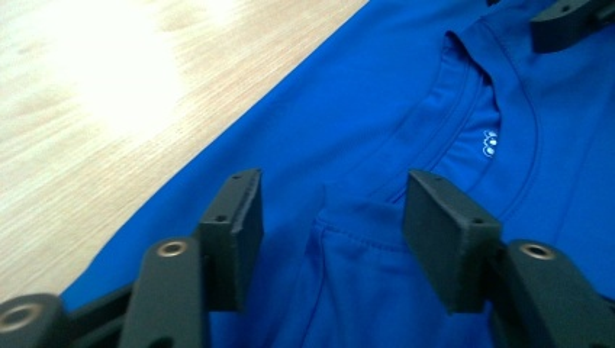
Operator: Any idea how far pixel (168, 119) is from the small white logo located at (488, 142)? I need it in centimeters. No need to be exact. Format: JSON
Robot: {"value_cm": 16}
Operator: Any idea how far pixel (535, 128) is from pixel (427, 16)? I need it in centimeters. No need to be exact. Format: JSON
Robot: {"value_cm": 10}
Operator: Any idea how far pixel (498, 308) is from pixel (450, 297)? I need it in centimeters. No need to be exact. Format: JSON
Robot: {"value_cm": 1}
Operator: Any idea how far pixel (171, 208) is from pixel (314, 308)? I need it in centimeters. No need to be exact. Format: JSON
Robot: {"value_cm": 7}
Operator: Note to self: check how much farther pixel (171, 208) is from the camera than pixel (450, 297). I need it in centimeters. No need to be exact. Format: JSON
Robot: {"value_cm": 5}
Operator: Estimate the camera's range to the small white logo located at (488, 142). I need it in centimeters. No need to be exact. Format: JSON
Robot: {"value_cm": 15}
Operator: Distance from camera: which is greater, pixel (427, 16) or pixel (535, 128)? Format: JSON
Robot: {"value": "pixel (427, 16)"}
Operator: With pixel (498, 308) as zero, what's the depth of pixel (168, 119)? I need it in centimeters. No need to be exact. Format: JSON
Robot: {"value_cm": 10}
